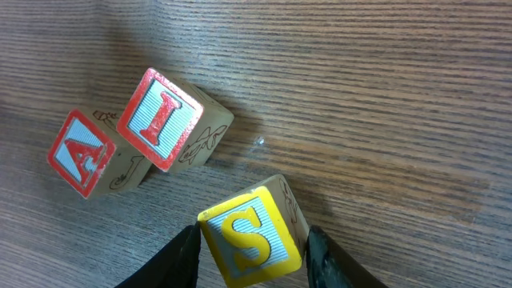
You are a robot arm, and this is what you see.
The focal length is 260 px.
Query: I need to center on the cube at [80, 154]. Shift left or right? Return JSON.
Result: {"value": "left"}
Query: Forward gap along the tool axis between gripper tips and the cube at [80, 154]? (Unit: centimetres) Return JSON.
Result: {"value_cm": 2.5}
